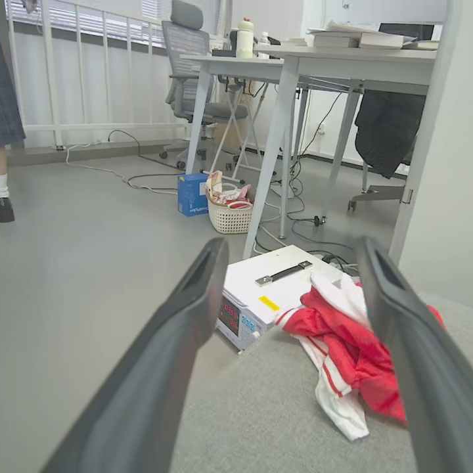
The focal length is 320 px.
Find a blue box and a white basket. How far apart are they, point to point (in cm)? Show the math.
Blue box: at (192, 205), depth ~ 161.7 cm
White basket: at (230, 219), depth ~ 143.9 cm
Gap in the image plane ~ 23.0 cm
Depth gap = 161.7 - 143.9 = 17.8 cm
Straight-line distance = sqrt(gap in the image plane**2 + depth gap**2) = sqrt(23.0**2 + 17.8**2) = 29.1 cm
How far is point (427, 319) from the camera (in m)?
0.070
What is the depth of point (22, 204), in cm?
160.9
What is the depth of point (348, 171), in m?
2.858
